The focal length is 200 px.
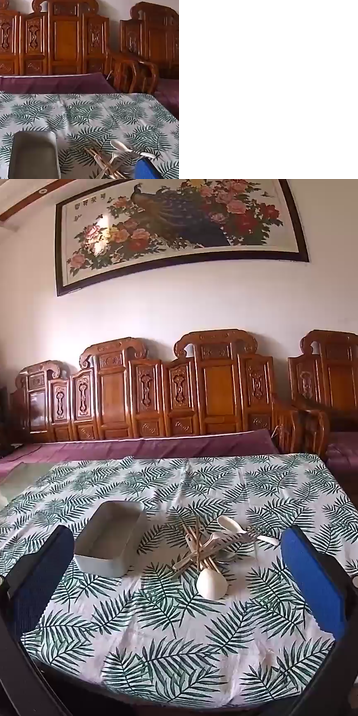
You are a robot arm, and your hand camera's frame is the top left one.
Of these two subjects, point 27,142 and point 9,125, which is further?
point 9,125

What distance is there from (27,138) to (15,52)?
106.0cm

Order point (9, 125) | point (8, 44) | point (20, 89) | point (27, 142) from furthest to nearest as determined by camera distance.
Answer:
point (8, 44) > point (20, 89) > point (9, 125) > point (27, 142)

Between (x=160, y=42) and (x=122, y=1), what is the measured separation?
1.587 ft

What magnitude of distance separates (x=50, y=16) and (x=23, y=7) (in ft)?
0.78

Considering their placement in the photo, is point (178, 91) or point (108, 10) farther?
point (108, 10)

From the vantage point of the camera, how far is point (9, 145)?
57.3 cm

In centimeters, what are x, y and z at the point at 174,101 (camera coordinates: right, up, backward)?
(55.3, -7.1, -124.3)

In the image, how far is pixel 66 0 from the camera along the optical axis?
4.854 feet

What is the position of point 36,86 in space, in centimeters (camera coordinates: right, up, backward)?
(-34.5, 2.2, -129.7)

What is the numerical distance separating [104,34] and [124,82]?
0.53 metres

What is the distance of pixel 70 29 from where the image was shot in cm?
153.5

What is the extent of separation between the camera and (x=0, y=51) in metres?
1.44

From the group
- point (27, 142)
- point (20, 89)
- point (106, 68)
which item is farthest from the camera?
point (106, 68)

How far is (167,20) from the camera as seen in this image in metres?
1.70

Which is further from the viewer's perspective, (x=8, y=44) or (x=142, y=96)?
(x=8, y=44)

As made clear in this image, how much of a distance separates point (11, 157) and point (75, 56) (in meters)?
1.19

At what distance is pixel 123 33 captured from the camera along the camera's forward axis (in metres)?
1.64

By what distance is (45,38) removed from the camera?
4.933 feet

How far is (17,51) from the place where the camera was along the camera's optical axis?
1469 millimetres

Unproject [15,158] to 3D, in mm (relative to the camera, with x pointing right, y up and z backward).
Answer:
(-202, -194, -517)

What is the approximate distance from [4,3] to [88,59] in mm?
795

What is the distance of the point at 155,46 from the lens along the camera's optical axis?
1.71m
